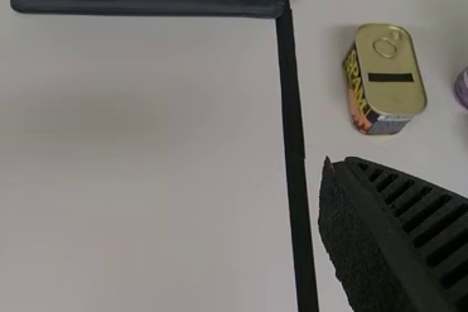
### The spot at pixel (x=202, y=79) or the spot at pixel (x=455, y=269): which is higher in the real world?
the spot at pixel (x=455, y=269)

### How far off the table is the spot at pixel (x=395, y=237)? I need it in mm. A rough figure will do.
351 mm

